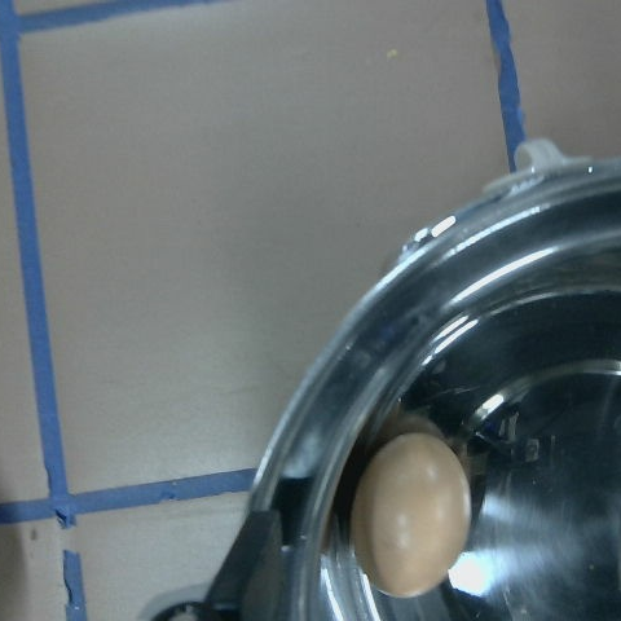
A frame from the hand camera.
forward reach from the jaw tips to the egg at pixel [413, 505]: 4.4 cm
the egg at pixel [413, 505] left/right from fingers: left by 0.8 cm
